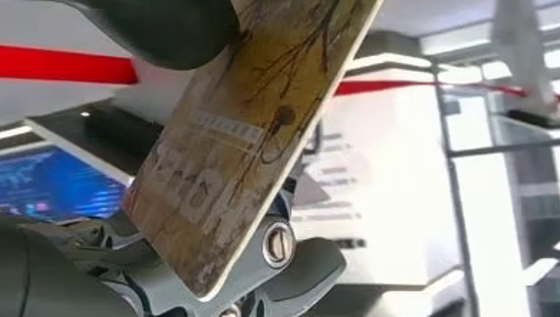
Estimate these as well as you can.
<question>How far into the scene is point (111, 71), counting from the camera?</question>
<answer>Around 1.065 m.</answer>
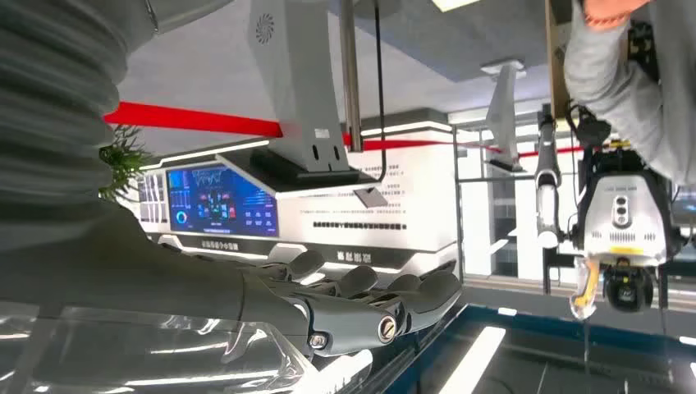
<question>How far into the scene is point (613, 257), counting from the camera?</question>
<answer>Around 1.536 m.</answer>
